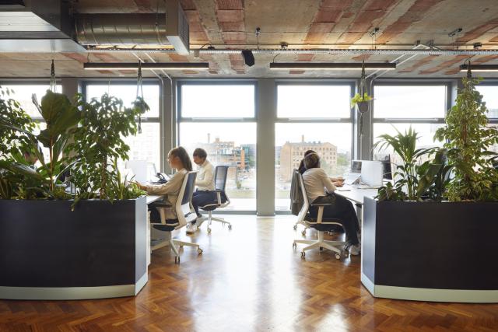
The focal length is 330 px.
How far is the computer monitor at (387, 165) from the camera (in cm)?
496.5
